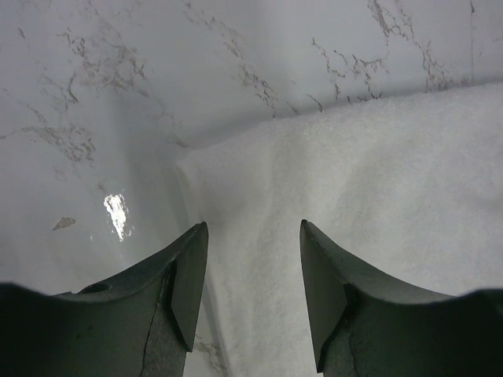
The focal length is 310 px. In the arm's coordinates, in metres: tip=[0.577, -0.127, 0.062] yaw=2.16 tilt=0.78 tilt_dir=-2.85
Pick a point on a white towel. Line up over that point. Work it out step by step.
White towel: pixel (397, 177)
Where the gripper would land: (234, 211)
Gap right in the image: about 0.111 m
Gap up in the image: about 0.018 m
Image right, in the arm's axes = (cos(yaw), sin(yaw)) = (cos(2.16), sin(2.16)) = (-0.556, 0.831)
Image up, in the arm's axes = (-sin(yaw), cos(yaw)) = (-0.831, -0.556)
Move = gap right * image right + gap up * image up = 0.111 * (-0.556, 0.831) + 0.018 * (-0.831, -0.556) = (-0.077, 0.082) m
Target = tip + move = (0.577, -0.127) + (-0.077, 0.082) = (0.500, -0.045) m
Distance to move = sqrt((-0.077)^2 + 0.082^2) = 0.112 m
Lined up before the move (within 0.02 m)? 0.112 >= 0.02, so no
